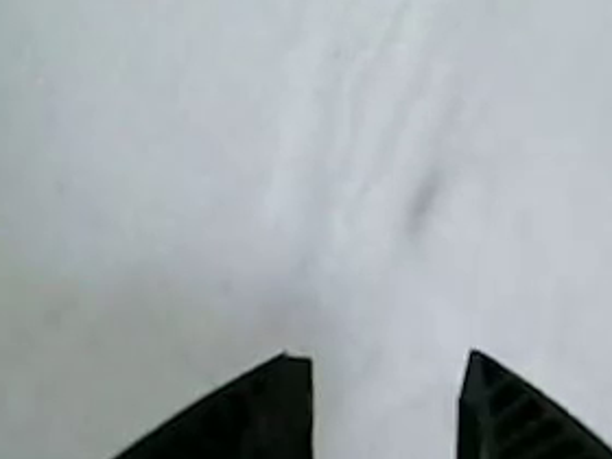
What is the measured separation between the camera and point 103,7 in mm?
199

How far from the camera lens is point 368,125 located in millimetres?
183

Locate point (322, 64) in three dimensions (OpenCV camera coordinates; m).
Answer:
(0.003, -0.032, 0.189)

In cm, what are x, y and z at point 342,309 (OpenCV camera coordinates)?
(0.6, 1.4, 17.0)

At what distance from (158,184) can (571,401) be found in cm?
8.3

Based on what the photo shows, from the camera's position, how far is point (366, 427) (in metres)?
0.16

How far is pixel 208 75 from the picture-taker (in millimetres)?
191

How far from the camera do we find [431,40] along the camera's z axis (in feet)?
0.62

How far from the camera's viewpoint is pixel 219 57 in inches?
7.56

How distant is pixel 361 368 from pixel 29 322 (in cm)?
5.9

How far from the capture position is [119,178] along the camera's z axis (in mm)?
184

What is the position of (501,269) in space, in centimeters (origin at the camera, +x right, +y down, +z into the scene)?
(3.4, 0.7, 17.0)

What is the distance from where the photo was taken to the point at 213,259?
0.18 m

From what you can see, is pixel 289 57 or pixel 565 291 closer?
pixel 565 291

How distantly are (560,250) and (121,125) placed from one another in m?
0.08

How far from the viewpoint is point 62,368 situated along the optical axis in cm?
17.1

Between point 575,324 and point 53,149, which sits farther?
point 53,149

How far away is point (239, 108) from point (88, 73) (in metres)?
0.03

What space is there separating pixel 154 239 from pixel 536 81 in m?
0.08

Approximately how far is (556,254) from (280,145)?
5.4cm

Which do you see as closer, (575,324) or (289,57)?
(575,324)
